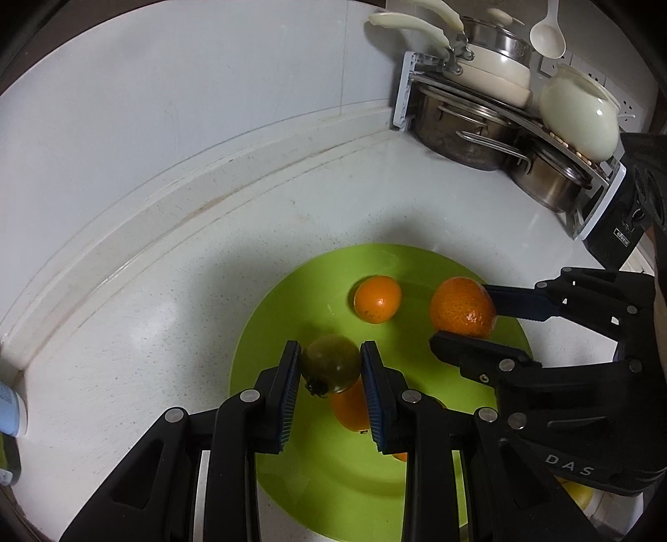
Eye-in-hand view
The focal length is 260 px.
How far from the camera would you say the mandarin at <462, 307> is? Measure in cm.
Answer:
12.0 cm.
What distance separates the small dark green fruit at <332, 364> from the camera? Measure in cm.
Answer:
10.2 cm.
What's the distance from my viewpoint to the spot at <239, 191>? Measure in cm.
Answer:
28.1 cm.
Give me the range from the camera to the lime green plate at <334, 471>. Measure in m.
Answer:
0.122 m.
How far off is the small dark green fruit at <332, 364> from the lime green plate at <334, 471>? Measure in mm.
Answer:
80 mm.
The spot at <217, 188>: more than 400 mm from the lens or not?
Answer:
No.
